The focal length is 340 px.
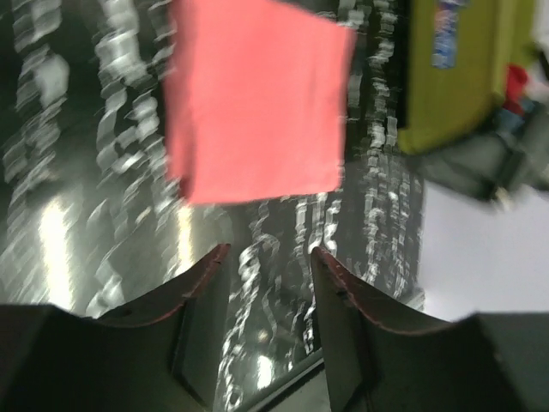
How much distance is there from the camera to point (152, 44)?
0.287 meters

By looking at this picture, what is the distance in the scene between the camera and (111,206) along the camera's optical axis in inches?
10.95

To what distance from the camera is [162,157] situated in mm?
306

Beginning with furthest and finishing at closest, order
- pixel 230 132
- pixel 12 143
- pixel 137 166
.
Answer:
pixel 230 132 → pixel 137 166 → pixel 12 143

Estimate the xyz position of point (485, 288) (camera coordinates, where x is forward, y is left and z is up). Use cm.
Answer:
(79.0, -50.0, -19.0)

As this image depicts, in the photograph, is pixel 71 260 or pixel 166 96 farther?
pixel 166 96

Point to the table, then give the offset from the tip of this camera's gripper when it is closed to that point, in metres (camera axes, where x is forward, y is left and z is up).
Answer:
(268, 258), offset (0.278, 0.008, -0.044)

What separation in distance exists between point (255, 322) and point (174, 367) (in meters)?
0.381

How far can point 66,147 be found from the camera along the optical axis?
0.818 ft

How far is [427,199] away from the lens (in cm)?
82.0

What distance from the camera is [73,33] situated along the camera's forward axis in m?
0.244

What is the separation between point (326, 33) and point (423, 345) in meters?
0.450

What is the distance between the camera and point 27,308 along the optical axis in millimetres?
33

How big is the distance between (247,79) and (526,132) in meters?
0.261

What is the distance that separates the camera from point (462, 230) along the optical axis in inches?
31.51

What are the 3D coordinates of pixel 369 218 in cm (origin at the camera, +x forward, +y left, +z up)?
(60.9, -17.0, -1.7)

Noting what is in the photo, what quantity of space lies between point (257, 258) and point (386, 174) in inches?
13.83

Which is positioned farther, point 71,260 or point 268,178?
point 268,178
